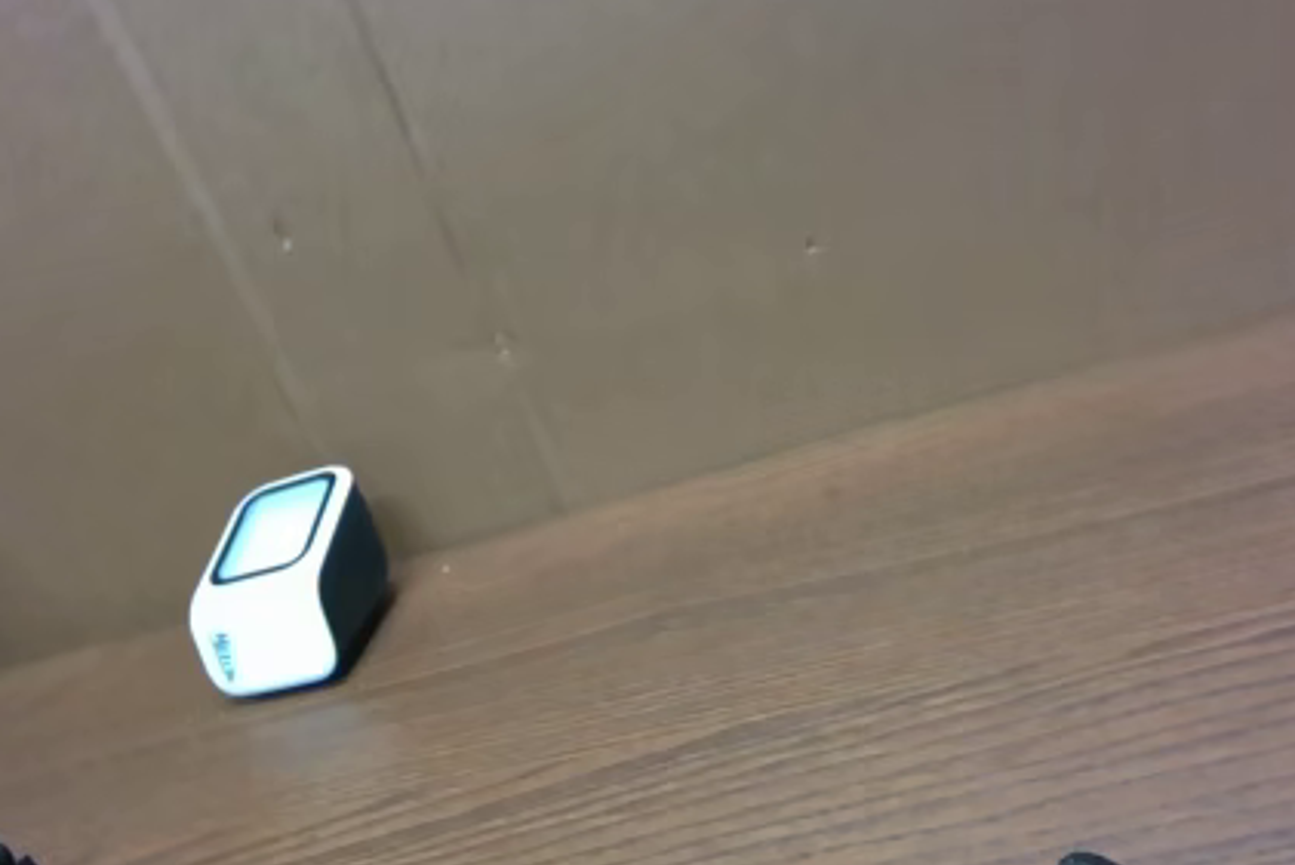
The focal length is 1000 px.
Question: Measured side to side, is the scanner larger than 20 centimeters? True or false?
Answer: false

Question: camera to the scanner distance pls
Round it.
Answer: approximately 56 centimeters

